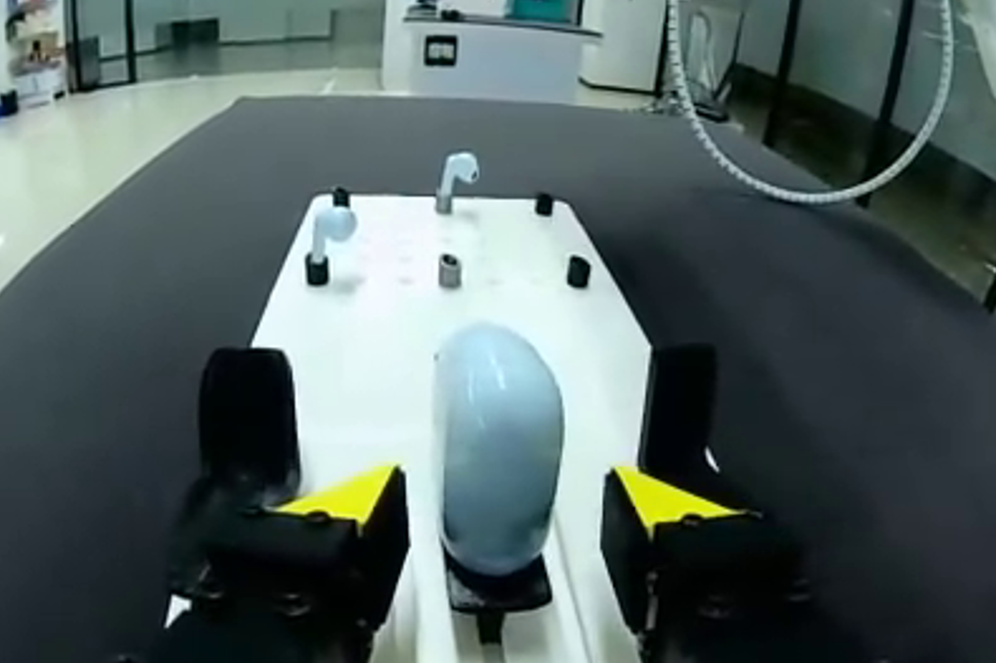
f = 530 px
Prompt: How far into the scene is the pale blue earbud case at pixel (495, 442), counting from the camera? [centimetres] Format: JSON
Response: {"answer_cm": 8.6}

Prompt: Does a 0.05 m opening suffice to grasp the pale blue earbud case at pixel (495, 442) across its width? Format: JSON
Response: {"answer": true}

